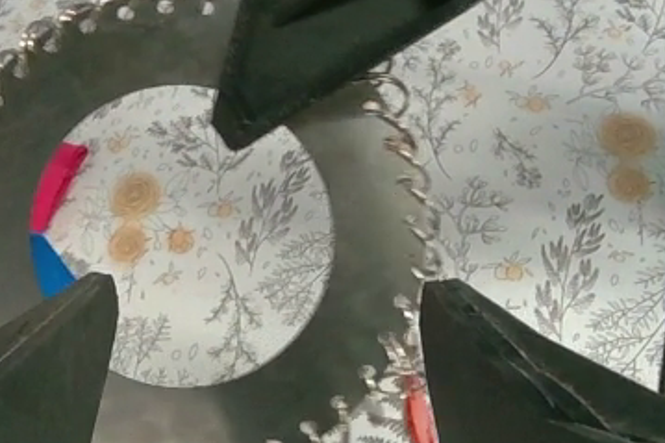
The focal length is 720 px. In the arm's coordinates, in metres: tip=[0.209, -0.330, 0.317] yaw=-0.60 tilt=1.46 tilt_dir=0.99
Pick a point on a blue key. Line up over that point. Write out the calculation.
Blue key: pixel (50, 267)
Where the gripper would land: (294, 390)
Error right in the image ≈ -0.069 m
Error up in the image ≈ 0.033 m
Image right, in the arm's axes = (cos(yaw), sin(yaw)) = (cos(-0.60), sin(-0.60)) = (0.825, -0.565)
Image up, in the arm's axes = (-sin(yaw), cos(yaw)) = (0.565, 0.825)
Move = error right · image right + error up · image up = -0.069 · (0.825, -0.565) + 0.033 · (0.565, 0.825) = (-0.038, 0.066) m
Goal = tip + move = (0.209, -0.330) + (-0.038, 0.066) = (0.171, -0.264) m
Length of the move = √((-0.038)² + 0.066²) = 0.076 m
Already lined up (within 0.02 m)? 0.076 ≥ 0.02, so no
